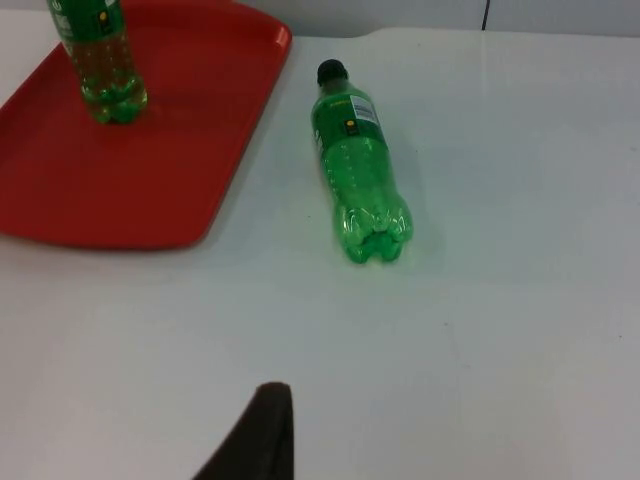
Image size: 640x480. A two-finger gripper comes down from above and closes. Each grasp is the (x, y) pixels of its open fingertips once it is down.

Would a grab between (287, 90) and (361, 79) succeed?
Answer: No

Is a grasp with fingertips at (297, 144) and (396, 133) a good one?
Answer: Yes

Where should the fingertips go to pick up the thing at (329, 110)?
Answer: [[305, 151], [391, 139]]

